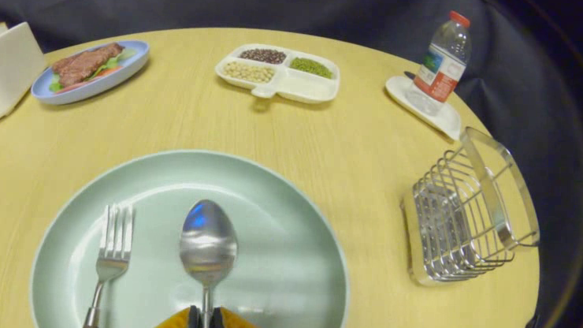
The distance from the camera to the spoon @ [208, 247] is 139 mm.
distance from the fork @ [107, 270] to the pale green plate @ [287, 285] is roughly 119 mm
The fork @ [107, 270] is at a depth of 116 mm.
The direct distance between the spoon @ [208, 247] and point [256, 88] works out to 211 mm.
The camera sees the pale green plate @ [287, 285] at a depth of 145 mm.
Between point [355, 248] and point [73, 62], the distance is 468 mm.
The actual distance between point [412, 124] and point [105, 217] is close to 400 mm.
